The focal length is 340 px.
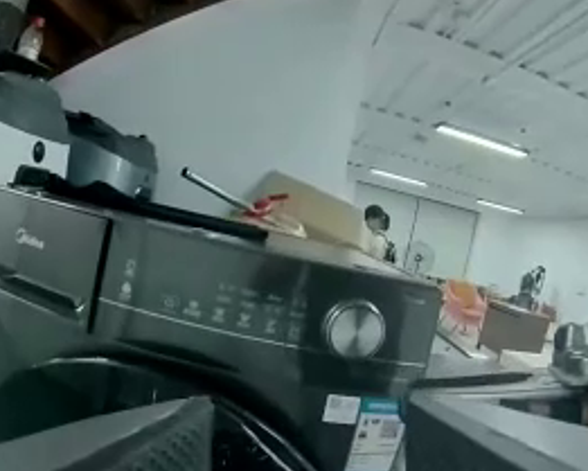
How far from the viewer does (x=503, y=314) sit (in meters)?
4.445

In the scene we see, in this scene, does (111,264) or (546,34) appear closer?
(111,264)

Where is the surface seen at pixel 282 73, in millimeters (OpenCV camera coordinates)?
(-67, -888, 1751)

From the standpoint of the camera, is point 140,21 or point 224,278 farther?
point 140,21

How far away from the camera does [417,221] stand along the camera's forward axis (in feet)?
21.130

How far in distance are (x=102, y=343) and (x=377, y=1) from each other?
2.248 m

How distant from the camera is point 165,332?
349 millimetres

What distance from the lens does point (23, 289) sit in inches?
13.83

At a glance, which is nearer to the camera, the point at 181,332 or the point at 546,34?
the point at 181,332

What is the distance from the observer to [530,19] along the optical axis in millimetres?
1794

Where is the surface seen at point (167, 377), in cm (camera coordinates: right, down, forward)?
(-14.0, 15.7, 35.1)

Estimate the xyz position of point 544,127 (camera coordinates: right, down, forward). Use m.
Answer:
(2.904, -1.261, 3.292)

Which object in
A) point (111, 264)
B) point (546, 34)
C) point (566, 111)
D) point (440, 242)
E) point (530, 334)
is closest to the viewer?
point (111, 264)

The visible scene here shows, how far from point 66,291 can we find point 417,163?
5.578 metres

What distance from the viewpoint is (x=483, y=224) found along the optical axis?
672.2cm

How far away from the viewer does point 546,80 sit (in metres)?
2.422

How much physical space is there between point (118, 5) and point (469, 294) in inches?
228.74

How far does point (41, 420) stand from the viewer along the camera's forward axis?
0.349 metres

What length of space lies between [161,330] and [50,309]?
142 millimetres

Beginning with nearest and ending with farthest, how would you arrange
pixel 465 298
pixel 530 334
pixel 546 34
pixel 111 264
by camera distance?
1. pixel 111 264
2. pixel 546 34
3. pixel 530 334
4. pixel 465 298

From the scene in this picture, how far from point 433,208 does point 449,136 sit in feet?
8.526

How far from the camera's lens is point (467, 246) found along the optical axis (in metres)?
6.579

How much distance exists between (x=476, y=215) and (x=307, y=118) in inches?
243.65
